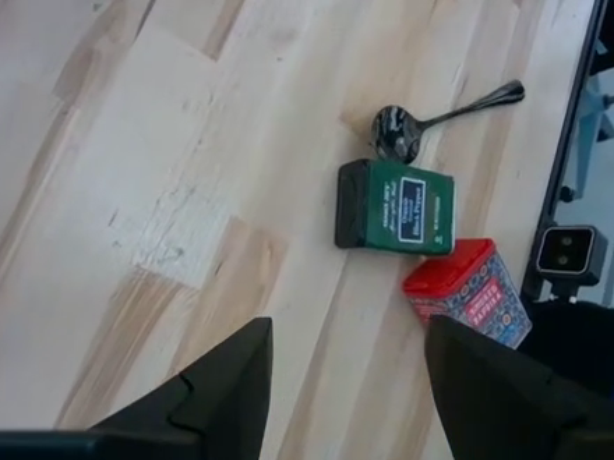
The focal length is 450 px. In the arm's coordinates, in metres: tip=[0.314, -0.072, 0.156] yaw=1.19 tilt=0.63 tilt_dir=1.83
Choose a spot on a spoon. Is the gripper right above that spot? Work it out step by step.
Spoon: pixel (398, 130)
Where the gripper would land: (178, 291)
Error right in the picture ≈ 0.148 m
Error up in the picture ≈ 0.109 m
Picture right, in the arm's axes = (cos(yaw), sin(yaw)) = (cos(1.19), sin(1.19)) = (0.372, 0.928)
Picture up, in the arm's axes = (-sin(yaw), cos(yaw)) = (-0.928, 0.372)
Move = error right × picture right + error up × picture up = 0.148 × (0.372, 0.928) + 0.109 × (-0.928, 0.372) = (-0.046, 0.178) m
Goal = tip + move = (0.314, -0.072) + (-0.046, 0.178) = (0.268, 0.106) m
Distance to move = √((-0.046)² + 0.178²) = 0.184 m
Lined up (within 0.02 m)? 0.184 ≥ 0.02, so no
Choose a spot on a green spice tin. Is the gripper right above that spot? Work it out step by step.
Green spice tin: pixel (395, 216)
Where the gripper would land: (178, 291)
Error right in the picture ≈ 0.134 m
Error up in the picture ≈ 0.046 m
Picture right, in the arm's axes = (cos(yaw), sin(yaw)) = (cos(1.19), sin(1.19)) = (0.372, 0.928)
Picture up, in the arm's axes = (-sin(yaw), cos(yaw)) = (-0.928, 0.372)
Move = error right × picture right + error up × picture up = 0.134 × (0.372, 0.928) + 0.046 × (-0.928, 0.372) = (0.007, 0.141) m
Goal = tip + move = (0.314, -0.072) + (0.007, 0.141) = (0.321, 0.069) m
Distance to move = √(0.007² + 0.141²) = 0.141 m
Lined up (within 0.02 m)? 0.141 ≥ 0.02, so no
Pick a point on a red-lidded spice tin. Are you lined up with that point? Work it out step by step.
Red-lidded spice tin: pixel (461, 286)
Where the gripper would land: (178, 291)
Error right in the picture ≈ 0.178 m
Error up in the picture ≈ 0.000 m
Picture right, in the arm's axes = (cos(yaw), sin(yaw)) = (cos(1.19), sin(1.19)) = (0.372, 0.928)
Picture up, in the arm's axes = (-sin(yaw), cos(yaw)) = (-0.928, 0.372)
Move = error right × picture right + error up × picture up = 0.178 × (0.372, 0.928) + 0.000 × (-0.928, 0.372) = (0.066, 0.165) m
Goal = tip + move = (0.314, -0.072) + (0.066, 0.165) = (0.380, 0.093) m
Distance to move = √(0.066² + 0.165²) = 0.178 m
Lined up (within 0.02 m)? 0.178 ≥ 0.02, so no
